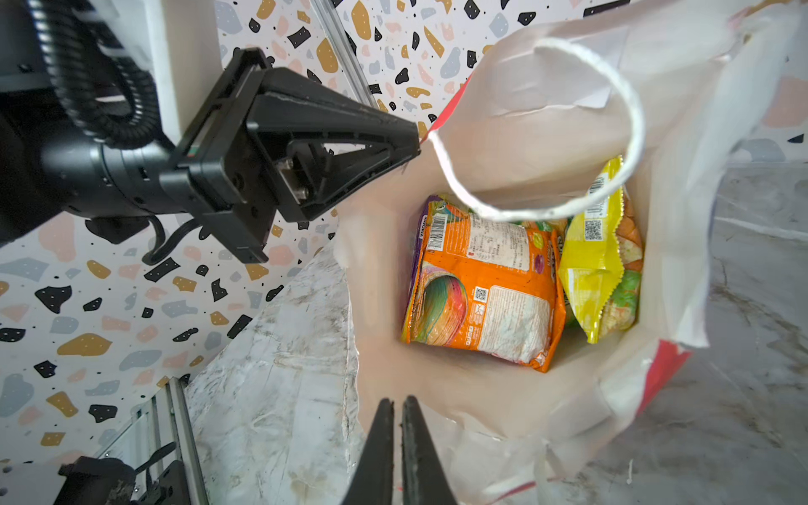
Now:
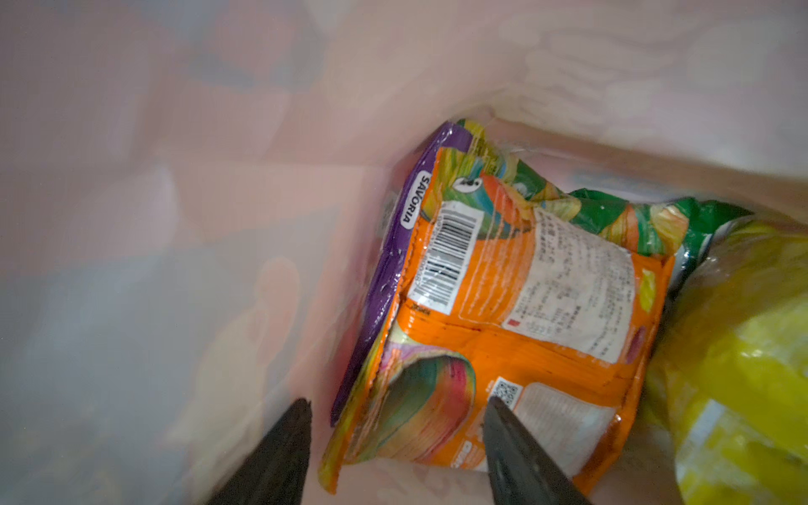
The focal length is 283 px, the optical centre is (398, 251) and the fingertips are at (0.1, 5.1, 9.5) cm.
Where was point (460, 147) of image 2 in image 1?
[437, 200]
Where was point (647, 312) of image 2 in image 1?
[540, 249]
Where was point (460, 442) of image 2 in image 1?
[467, 326]
